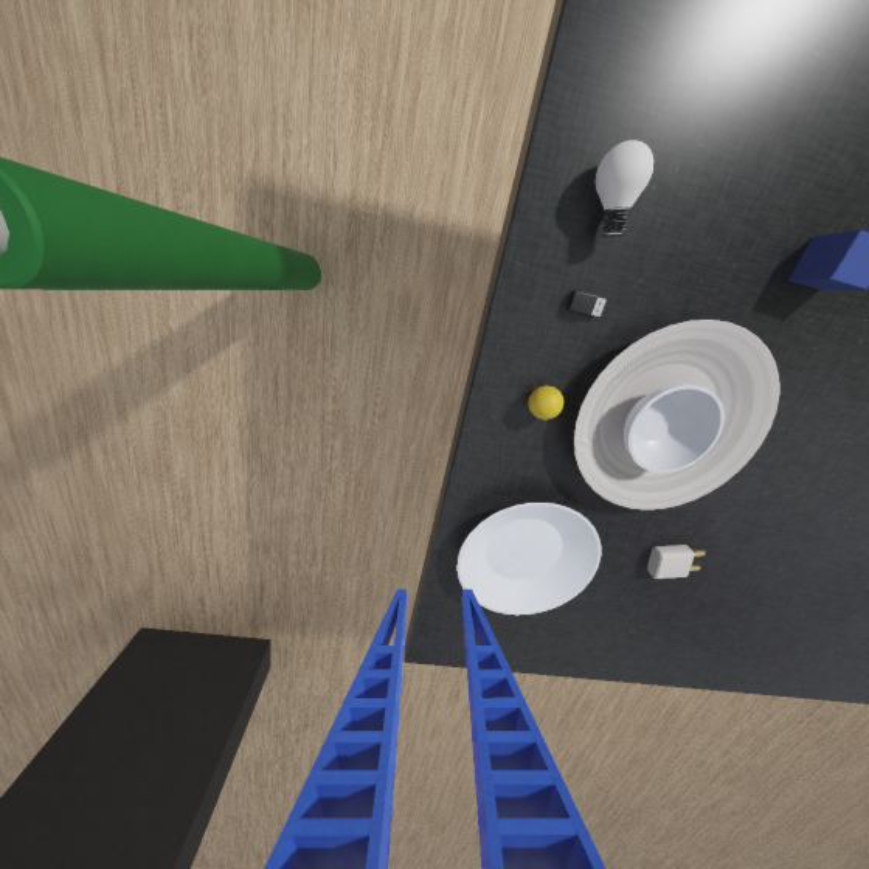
end effector to the ball axial	18.4 cm
the ball sideways distance from gripper	right 9.6 cm
the block side-to-side offset from the jaws	right 30.5 cm
planar gripper move to the plate located at (666,363)	right 21.1 cm; up 4.3 cm
remaining stroke from the gripper tips to the bulb	18.6 cm
